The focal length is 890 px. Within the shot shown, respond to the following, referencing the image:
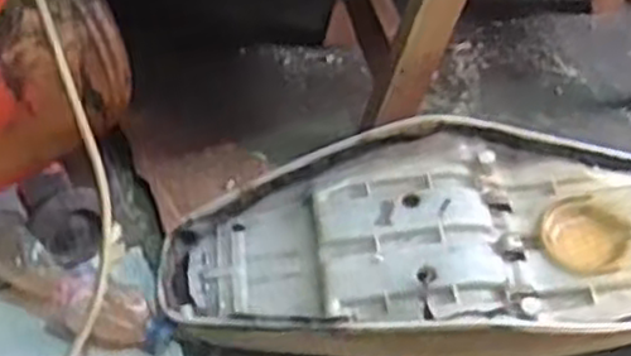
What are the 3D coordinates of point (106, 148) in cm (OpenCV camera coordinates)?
(-24.5, -3.6, 107.9)

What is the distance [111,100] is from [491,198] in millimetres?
419

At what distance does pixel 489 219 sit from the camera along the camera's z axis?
95.5cm

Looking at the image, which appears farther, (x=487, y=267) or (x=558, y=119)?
(x=558, y=119)

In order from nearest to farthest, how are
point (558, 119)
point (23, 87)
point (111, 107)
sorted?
point (23, 87), point (111, 107), point (558, 119)

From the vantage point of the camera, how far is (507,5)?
1254 millimetres

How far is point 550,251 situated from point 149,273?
43.0 centimetres

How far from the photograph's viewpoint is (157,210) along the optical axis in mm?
1041

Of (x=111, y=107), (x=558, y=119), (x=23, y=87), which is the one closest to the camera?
(x=23, y=87)

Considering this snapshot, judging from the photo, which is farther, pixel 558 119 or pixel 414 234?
pixel 558 119

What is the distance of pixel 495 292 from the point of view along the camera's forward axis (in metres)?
0.886

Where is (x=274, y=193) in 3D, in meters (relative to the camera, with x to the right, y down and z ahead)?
(-0.044, 0.017, 0.986)

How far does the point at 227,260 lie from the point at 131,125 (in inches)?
11.44

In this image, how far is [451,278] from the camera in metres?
0.896

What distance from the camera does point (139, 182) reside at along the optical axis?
1.067 meters

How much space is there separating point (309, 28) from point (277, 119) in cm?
13.9

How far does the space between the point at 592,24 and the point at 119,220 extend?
71.6cm

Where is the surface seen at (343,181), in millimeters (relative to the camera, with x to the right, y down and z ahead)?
(32, 3, 982)

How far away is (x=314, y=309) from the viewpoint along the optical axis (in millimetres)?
896

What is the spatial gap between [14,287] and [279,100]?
0.415 metres

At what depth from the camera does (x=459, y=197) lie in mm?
961

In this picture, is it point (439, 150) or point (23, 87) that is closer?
point (23, 87)

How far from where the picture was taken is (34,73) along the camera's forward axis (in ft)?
2.676
